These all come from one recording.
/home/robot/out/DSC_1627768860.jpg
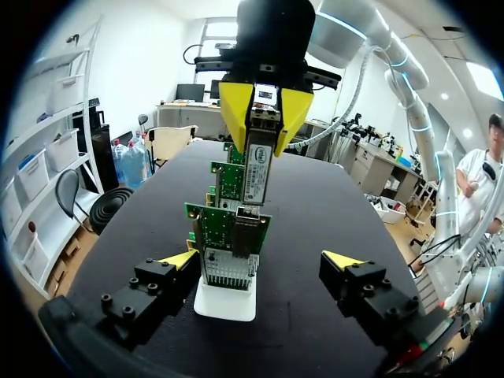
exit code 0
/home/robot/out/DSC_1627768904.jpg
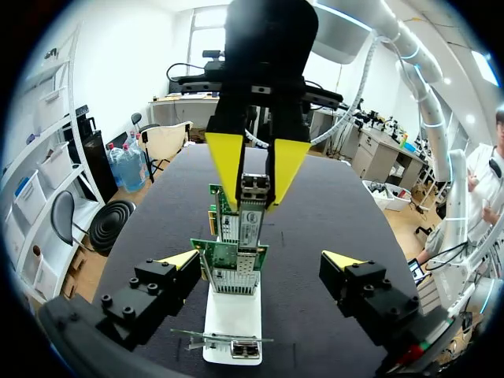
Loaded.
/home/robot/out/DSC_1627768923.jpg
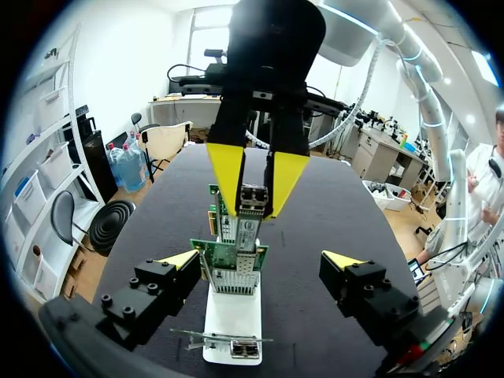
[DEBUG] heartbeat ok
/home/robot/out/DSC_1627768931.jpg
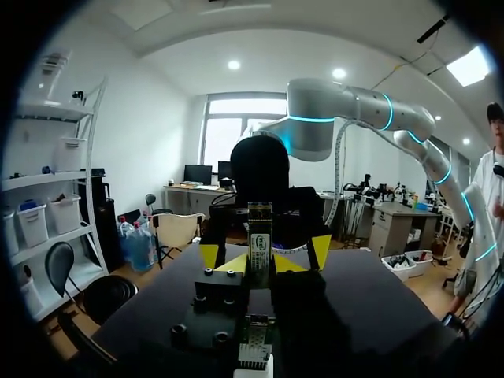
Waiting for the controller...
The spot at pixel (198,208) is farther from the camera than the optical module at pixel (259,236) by 2.912 meters.
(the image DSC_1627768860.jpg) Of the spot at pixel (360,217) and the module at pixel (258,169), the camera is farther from the spot at pixel (360,217).
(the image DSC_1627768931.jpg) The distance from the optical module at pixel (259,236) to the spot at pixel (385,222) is 1.968 meters.
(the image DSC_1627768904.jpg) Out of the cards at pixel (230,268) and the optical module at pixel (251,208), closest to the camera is the optical module.
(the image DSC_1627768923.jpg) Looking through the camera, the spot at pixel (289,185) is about 0.129 meters away.
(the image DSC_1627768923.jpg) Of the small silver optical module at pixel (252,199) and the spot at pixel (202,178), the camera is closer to the small silver optical module at pixel (252,199).
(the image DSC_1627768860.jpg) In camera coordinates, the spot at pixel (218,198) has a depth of 0.195 meters.
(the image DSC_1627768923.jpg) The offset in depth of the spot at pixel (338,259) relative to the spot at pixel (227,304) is -0.112 meters.
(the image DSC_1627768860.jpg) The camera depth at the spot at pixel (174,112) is 2.525 meters.
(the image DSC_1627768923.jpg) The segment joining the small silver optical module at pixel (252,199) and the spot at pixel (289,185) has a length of 0.037 meters.
